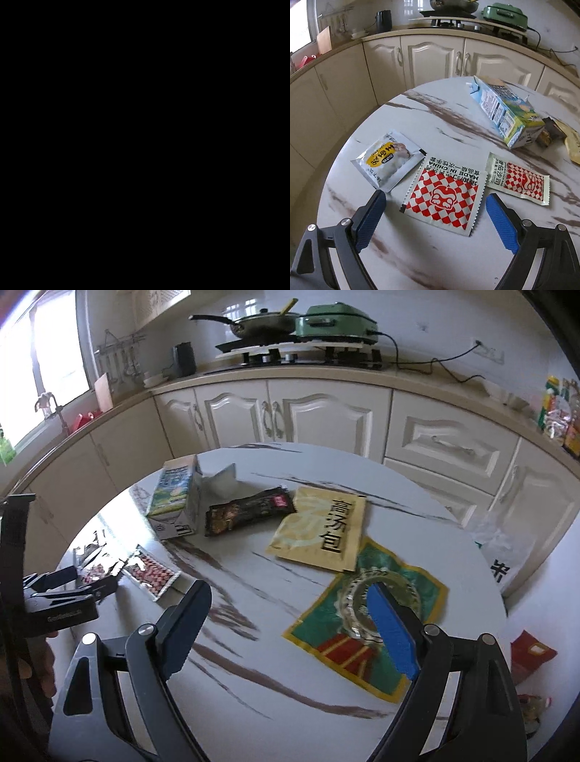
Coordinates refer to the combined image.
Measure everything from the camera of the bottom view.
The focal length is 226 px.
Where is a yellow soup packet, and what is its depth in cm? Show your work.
Pixel: (319, 533)
Edges: (283, 518), (362, 537)
Size in pixels = √((362 − 283)² + (537 − 518)²) = 81 px
True size ≈ 7.8 cm
Distance = focal length × true size ÷ size in pixels = 226 × 7.8 ÷ 81 = 21.8 cm
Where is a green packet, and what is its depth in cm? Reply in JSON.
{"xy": [326, 620], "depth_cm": 14.8}
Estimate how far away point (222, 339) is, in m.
1.100
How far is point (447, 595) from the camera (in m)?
0.151
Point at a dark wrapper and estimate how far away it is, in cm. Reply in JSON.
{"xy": [246, 511], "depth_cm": 23.1}
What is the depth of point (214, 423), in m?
0.898
